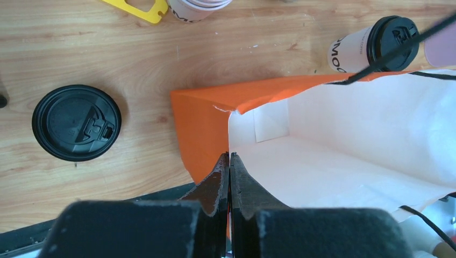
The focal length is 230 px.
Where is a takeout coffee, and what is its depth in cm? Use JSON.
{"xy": [370, 43], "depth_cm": 34.5}
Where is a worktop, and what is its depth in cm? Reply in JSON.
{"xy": [161, 59], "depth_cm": 35.1}
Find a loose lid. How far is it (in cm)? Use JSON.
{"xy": [75, 122], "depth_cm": 28.6}
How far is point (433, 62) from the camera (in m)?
0.54
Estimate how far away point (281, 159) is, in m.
0.34
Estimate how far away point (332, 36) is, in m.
0.45
